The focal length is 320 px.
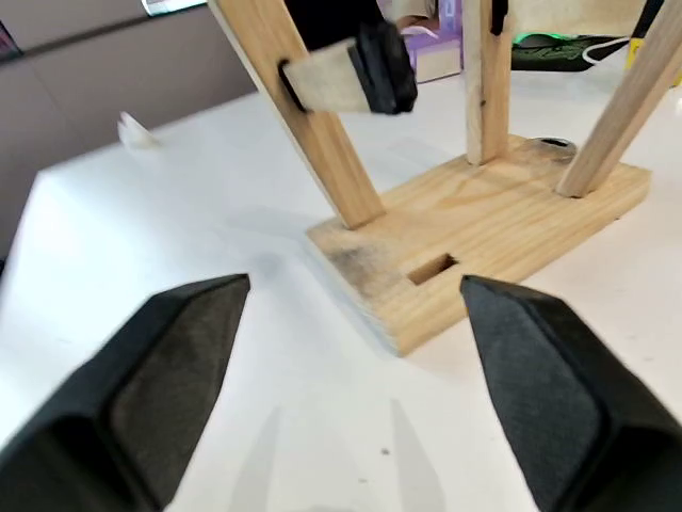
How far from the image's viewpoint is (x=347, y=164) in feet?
0.784

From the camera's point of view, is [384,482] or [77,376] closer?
[77,376]

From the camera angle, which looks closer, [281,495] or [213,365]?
[213,365]

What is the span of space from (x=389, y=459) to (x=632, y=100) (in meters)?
0.239

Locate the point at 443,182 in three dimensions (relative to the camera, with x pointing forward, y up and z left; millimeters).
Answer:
(285, 80, -87)

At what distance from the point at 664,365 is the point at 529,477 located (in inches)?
5.91

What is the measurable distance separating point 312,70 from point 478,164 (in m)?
0.191

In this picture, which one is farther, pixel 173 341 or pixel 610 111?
pixel 610 111

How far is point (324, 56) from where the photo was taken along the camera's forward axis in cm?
14.6

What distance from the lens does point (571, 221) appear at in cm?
21.7

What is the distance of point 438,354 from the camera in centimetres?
19.4

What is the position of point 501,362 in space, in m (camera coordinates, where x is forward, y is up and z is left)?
(0.077, -0.021, -0.037)

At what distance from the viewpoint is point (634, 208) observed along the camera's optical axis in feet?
0.814

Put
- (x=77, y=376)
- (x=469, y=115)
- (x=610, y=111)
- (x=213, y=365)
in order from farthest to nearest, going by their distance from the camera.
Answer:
(x=469, y=115), (x=610, y=111), (x=213, y=365), (x=77, y=376)

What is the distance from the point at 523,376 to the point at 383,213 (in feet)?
0.701

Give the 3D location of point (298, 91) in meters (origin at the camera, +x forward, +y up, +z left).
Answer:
(0.190, 0.106, 0.027)

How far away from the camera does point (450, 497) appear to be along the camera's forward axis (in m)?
0.140

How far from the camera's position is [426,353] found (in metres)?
0.196

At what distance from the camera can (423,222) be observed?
0.249m

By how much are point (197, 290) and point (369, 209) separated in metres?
0.204

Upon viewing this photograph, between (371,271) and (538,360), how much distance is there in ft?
0.525

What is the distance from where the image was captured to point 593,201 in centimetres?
22.8

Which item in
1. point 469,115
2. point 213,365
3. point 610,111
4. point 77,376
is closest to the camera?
point 77,376
